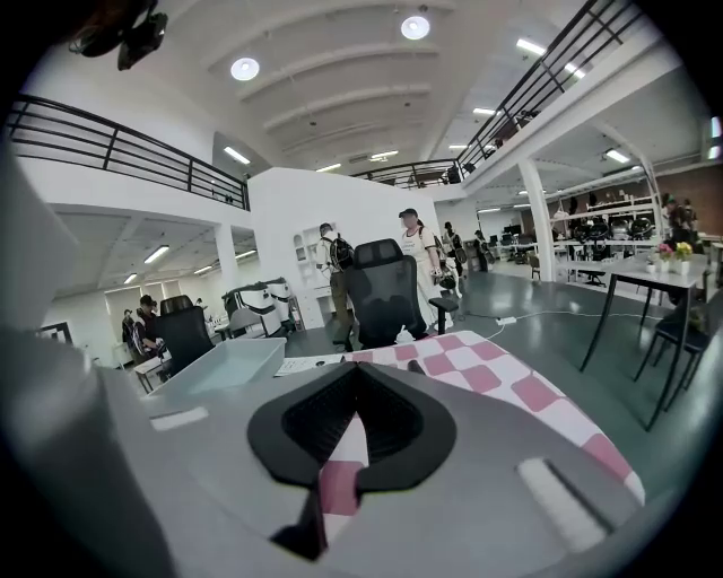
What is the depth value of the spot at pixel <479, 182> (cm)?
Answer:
369.6
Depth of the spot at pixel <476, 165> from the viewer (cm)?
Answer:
422.2
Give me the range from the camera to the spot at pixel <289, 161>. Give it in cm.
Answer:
606.4
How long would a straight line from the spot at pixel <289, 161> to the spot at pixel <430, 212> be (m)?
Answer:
6.424
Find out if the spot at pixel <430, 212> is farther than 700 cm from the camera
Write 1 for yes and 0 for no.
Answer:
0
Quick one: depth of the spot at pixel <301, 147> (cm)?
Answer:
565.4
